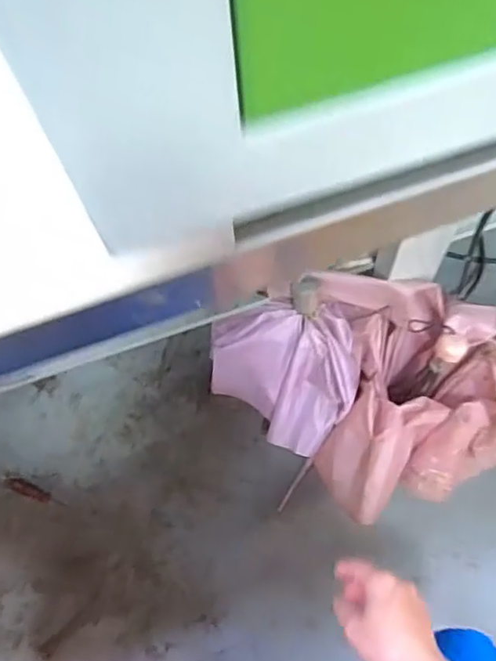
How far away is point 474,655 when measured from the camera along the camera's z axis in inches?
21.50

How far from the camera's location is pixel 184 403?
980 millimetres

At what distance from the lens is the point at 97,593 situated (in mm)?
860

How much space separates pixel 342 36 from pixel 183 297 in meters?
0.124

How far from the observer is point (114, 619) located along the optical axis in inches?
33.60

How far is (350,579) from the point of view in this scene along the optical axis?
500mm

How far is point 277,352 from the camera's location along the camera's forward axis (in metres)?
0.838

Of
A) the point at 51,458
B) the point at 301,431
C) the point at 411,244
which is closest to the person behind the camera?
the point at 411,244

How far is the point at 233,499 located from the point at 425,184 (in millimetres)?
745

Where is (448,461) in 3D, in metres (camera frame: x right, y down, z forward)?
(0.280, 0.184, 0.800)

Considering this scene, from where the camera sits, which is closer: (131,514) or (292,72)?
(292,72)

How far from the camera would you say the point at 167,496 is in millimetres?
897

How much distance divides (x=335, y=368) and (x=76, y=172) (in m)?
0.655

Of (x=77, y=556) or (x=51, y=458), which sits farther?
(x=51, y=458)

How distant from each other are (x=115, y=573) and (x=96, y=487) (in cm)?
13.0

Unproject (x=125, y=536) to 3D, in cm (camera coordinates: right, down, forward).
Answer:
(-18.2, 31.1, 87.9)

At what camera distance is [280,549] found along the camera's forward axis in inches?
35.82

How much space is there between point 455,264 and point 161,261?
3.071 ft

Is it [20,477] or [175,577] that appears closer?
[175,577]

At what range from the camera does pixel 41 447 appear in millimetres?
981

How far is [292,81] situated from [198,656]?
0.871 meters

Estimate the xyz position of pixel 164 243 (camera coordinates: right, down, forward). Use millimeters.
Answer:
(-28, -29, 209)

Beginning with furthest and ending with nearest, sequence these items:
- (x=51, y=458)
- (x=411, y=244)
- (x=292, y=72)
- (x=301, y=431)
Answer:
(x=51, y=458) > (x=301, y=431) > (x=411, y=244) > (x=292, y=72)
